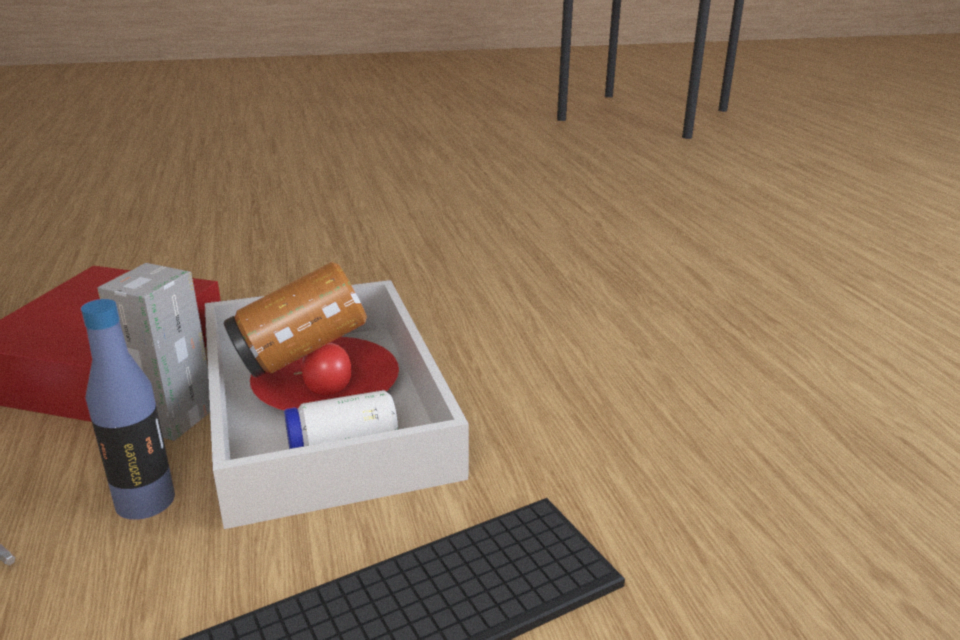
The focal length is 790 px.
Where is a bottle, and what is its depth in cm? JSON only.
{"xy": [125, 419], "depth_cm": 76.0}
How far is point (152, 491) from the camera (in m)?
0.808
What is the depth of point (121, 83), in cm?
276.0
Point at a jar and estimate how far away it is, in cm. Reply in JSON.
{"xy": [340, 419], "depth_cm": 87.3}
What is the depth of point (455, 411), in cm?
86.2
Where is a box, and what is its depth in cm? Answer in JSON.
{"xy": [164, 341], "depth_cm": 88.6}
